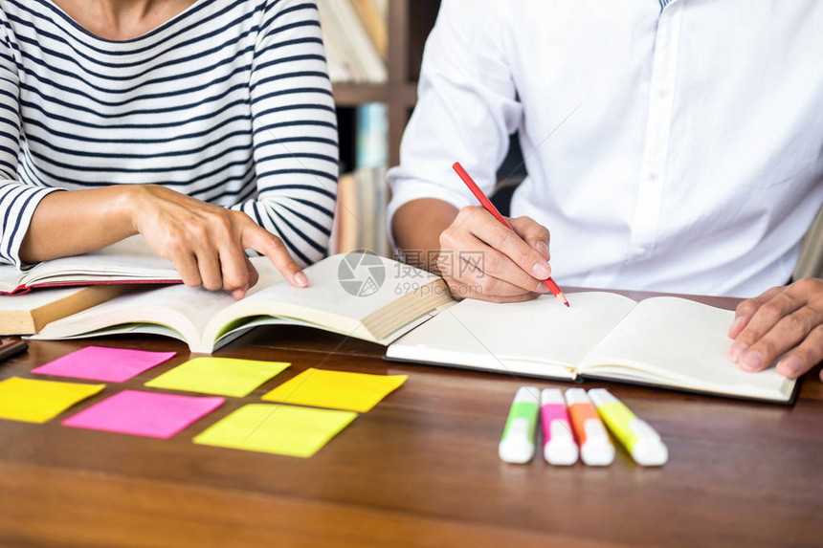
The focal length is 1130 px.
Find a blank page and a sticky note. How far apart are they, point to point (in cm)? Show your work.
Blank page: at (517, 334), depth ≈ 81.1 cm
Sticky note: at (277, 428), depth ≈ 68.5 cm
Gap across the image ≈ 16.6 cm
Depth gap = 81.1 - 68.5 = 12.6 cm
Straight-line distance = √(gap across the image² + depth gap²) = √(16.6² + 12.6²) = 20.8 cm
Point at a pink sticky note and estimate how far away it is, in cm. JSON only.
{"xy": [144, 413], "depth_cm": 70.7}
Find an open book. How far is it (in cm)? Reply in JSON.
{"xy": [274, 302], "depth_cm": 80.8}
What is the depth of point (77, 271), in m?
0.883
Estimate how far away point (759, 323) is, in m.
0.765
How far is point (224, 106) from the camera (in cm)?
116.6
